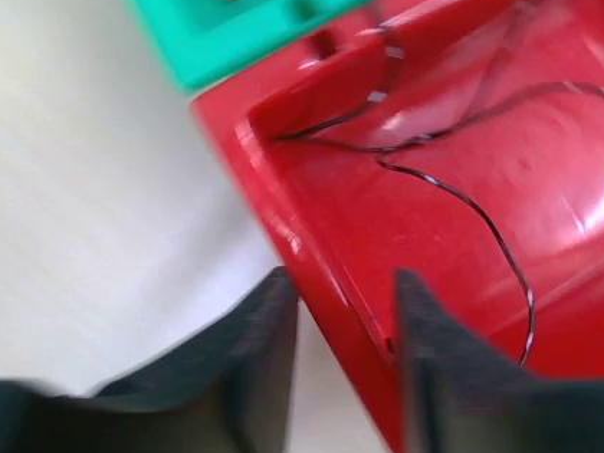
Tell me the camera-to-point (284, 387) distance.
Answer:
4.7 in
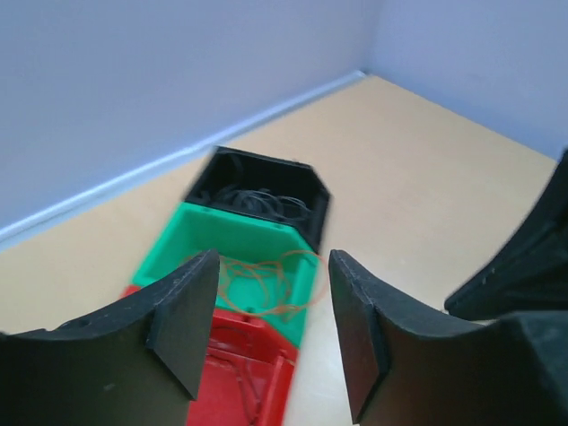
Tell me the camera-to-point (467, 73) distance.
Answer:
29.7 in
